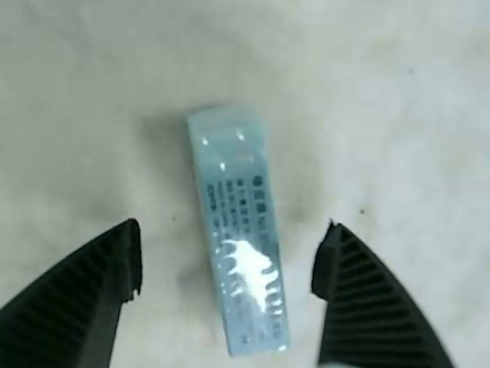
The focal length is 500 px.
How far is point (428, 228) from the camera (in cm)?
13.3
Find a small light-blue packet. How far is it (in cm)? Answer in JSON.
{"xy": [226, 135], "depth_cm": 11.5}
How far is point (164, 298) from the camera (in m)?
0.141
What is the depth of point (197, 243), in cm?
13.5
